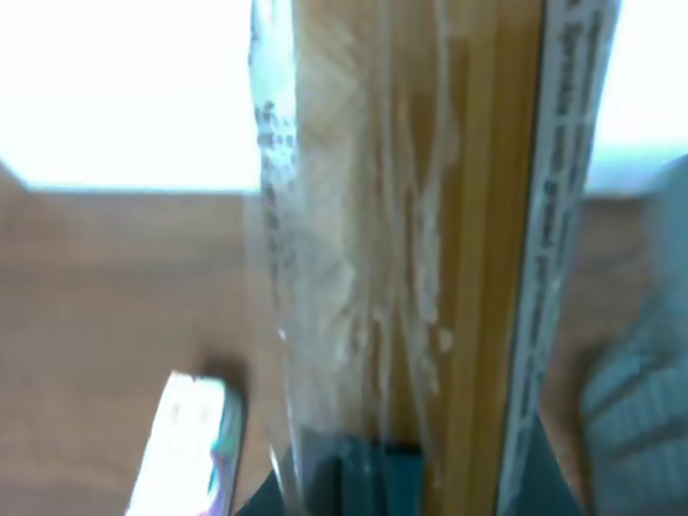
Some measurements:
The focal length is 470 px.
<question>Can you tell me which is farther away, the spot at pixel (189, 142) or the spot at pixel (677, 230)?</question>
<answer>the spot at pixel (189, 142)</answer>
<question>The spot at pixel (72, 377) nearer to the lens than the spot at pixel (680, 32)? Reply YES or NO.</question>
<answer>NO</answer>
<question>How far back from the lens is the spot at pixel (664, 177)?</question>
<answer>24.3cm</answer>
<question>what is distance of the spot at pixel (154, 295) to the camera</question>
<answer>56.0cm</answer>
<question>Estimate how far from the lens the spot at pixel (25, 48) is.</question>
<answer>46.9cm</answer>
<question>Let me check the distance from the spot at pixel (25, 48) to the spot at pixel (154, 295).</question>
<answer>28.1cm</answer>
